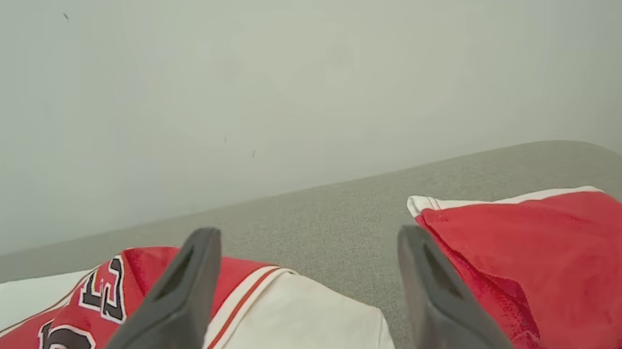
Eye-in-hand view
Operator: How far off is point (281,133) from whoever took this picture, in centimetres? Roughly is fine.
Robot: The depth is 64 cm.
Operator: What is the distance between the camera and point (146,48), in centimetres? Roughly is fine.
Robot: 59 cm, roughly.
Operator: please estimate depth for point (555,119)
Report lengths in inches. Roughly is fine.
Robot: Maybe 26 in.
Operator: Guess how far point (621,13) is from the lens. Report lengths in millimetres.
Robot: Around 588 mm.
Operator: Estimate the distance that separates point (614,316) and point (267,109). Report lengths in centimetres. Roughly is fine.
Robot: They're about 49 cm apart.
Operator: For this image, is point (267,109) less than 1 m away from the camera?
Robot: yes
